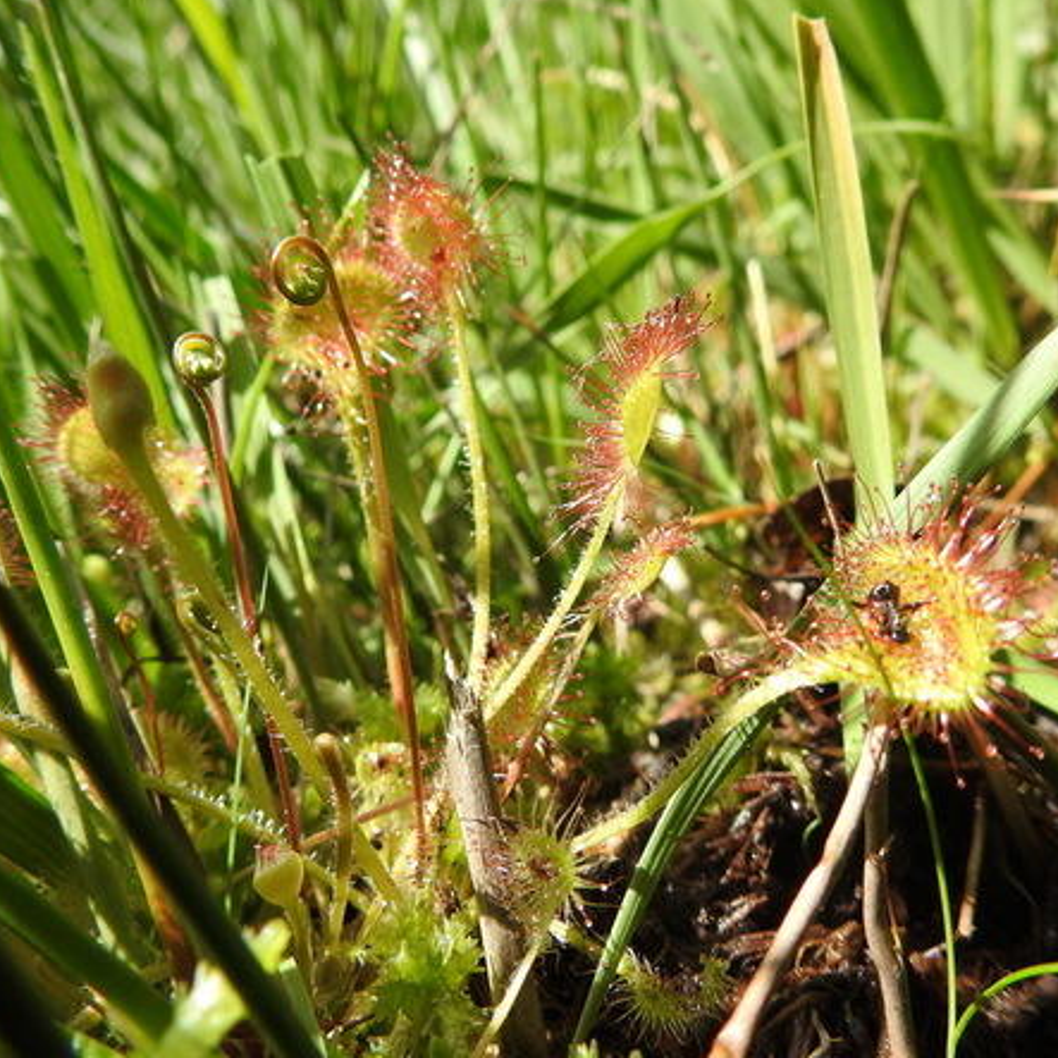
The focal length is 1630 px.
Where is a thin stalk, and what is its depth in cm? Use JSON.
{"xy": [376, 507], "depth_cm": 11.7}
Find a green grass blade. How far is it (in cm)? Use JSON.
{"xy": [844, 263], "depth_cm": 11.5}
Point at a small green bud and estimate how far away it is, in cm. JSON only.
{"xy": [118, 402], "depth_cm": 9.3}
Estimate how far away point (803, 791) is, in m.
0.12
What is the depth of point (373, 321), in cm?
12.2
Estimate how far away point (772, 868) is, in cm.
12.0
